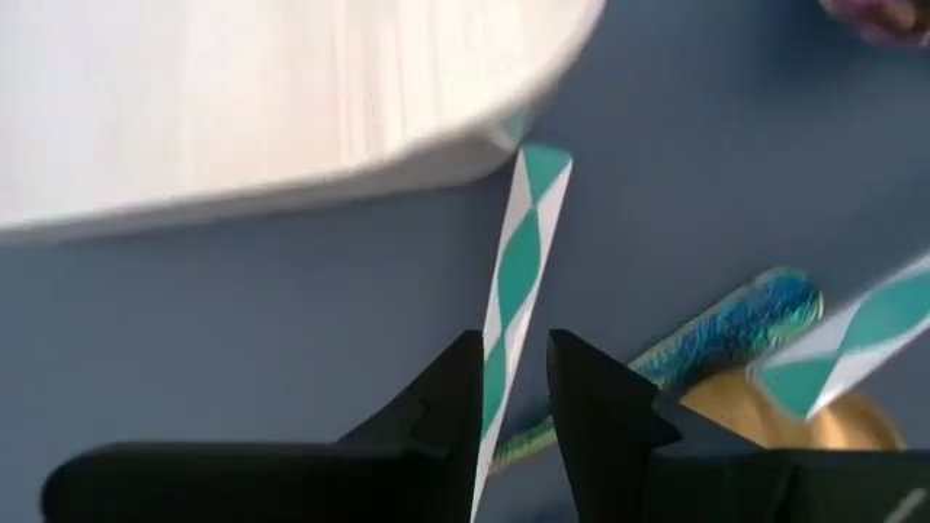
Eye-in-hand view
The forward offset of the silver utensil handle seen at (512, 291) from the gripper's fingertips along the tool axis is one inch.
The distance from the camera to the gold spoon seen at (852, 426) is four inches.
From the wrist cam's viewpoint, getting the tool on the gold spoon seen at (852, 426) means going down.
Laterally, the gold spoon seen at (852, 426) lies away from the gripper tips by three inches to the right.
